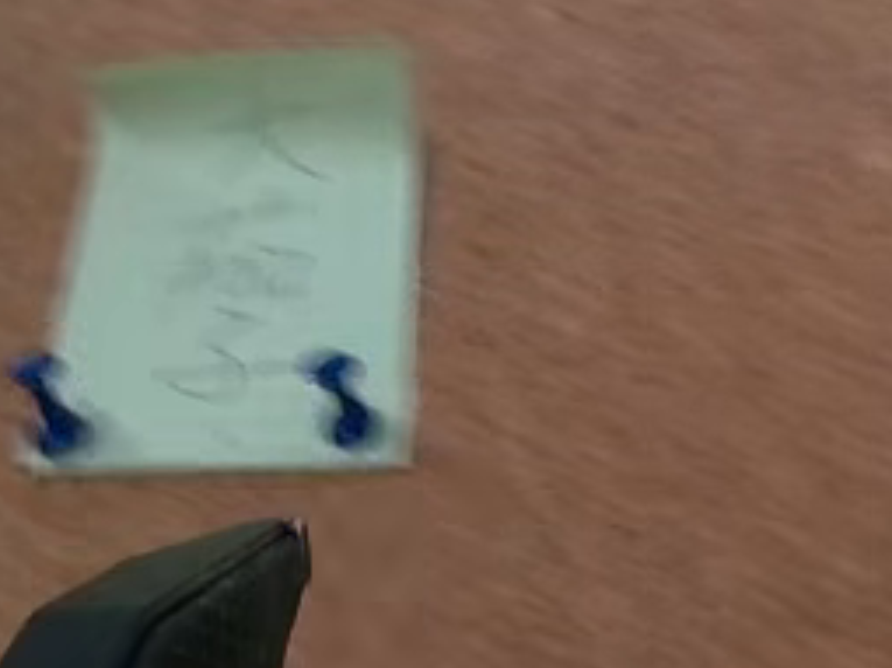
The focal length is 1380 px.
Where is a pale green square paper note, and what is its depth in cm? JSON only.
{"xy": [246, 232], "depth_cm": 20.6}
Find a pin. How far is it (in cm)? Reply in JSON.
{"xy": [68, 431], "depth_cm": 17.8}
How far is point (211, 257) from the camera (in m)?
0.203
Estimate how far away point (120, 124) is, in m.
0.220
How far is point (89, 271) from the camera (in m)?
0.201
